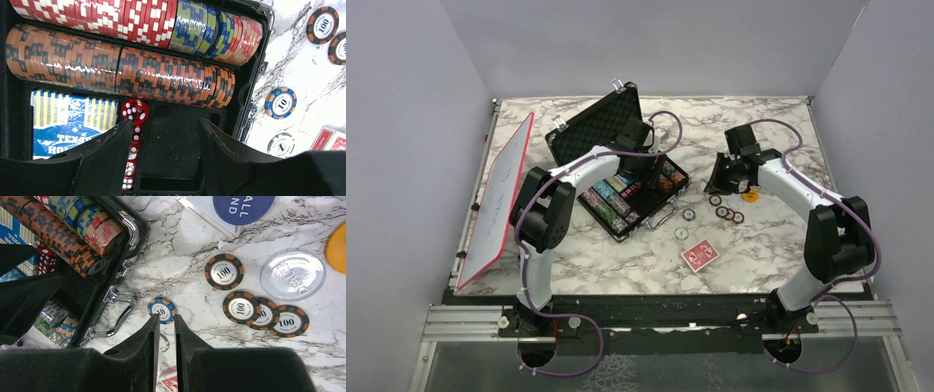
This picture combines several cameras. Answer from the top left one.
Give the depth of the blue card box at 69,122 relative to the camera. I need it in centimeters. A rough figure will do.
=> Approx. 15 cm.
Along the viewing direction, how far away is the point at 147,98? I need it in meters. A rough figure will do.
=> Approx. 0.15 m.
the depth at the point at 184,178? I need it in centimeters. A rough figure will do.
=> Approx. 21 cm.
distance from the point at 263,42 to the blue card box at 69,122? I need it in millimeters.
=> Approx. 182 mm.
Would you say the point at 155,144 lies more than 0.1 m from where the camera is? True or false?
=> True.
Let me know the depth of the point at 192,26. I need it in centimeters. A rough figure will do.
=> Approx. 13 cm.
